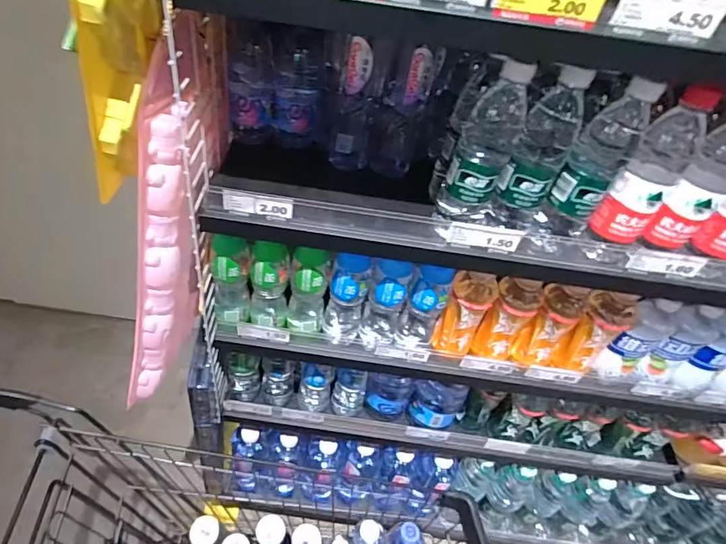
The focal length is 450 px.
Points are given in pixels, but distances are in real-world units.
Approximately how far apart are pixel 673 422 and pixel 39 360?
5.527 feet

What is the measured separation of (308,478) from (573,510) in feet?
2.059

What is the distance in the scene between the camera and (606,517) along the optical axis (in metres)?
1.127

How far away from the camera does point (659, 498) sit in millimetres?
1072

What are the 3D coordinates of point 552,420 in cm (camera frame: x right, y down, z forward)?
(36.9, 29.3, 93.3)

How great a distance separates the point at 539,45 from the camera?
60.6 cm

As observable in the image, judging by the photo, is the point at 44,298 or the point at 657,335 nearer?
the point at 657,335

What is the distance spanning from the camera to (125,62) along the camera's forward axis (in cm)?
40.1

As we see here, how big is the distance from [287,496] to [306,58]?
101.0cm

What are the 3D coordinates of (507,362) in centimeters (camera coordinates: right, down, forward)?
(24.1, 15.3, 79.2)

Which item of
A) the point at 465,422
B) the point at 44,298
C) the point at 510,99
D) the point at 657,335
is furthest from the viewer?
the point at 44,298

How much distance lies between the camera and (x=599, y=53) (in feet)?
1.907

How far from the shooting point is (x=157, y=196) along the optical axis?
0.496 metres

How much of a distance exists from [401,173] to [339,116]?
130 mm

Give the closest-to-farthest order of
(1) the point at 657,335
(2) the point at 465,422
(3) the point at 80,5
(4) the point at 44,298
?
(3) the point at 80,5
(1) the point at 657,335
(2) the point at 465,422
(4) the point at 44,298

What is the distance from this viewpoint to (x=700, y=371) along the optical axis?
30.57 inches

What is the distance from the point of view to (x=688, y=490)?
1.040m

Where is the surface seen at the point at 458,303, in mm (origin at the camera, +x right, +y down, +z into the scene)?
(145, 49, 719)

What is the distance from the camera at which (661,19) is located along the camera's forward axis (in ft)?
1.399

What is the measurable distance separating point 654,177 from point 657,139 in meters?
0.044

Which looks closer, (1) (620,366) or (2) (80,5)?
(2) (80,5)

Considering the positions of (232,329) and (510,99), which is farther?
(232,329)

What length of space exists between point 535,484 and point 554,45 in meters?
0.930
